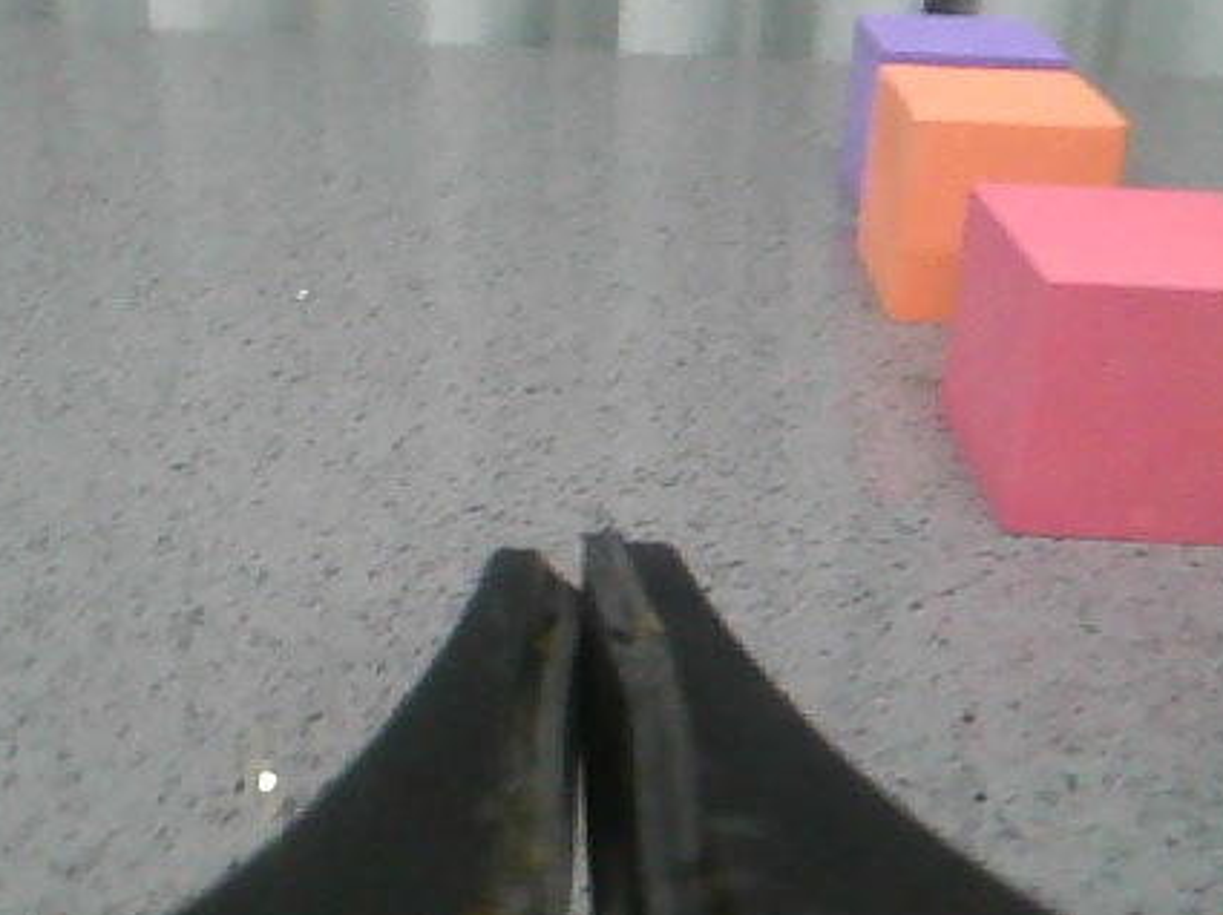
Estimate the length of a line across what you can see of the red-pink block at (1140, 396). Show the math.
Physical size: about 8.1 cm
Edge pixels: (1132, 539), (1152, 192)
Apparent size = sqrt((1152 - 1132)^2 + (539 - 192)^2) = 348 px
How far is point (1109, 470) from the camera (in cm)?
29.9
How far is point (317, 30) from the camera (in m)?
0.733
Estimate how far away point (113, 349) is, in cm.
37.0
